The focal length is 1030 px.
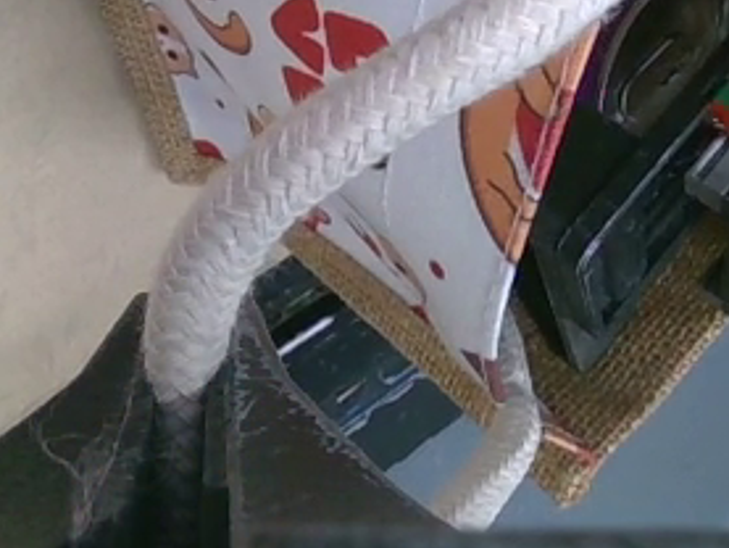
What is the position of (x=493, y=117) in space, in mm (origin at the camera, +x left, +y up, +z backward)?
(-18, 23, -150)

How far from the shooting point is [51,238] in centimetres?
30.1

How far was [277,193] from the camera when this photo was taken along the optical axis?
3.61 inches

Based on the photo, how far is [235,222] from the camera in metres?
0.093

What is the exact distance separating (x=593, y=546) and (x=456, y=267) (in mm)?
145

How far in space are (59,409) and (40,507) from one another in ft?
0.082

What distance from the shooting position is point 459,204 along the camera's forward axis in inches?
6.61

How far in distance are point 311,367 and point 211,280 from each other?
0.326 m

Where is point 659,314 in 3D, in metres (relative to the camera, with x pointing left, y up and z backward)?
(-0.061, -0.008, -0.226)

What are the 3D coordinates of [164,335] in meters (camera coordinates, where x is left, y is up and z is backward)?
(0.020, -0.006, -0.101)

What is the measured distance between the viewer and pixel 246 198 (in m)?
0.092

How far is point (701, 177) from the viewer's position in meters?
0.176

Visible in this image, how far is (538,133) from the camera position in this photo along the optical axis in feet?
0.473

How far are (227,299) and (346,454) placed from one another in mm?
19

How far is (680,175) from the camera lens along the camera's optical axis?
17.9 centimetres

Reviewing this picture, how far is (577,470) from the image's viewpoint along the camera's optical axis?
9.01 inches

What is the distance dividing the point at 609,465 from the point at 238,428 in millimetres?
609
